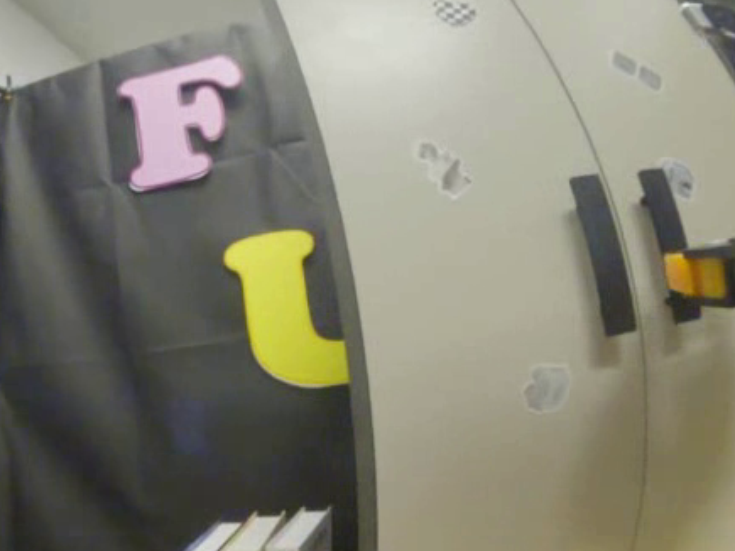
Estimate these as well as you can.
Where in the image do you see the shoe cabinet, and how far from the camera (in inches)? <509, 272>, 18.4 inches
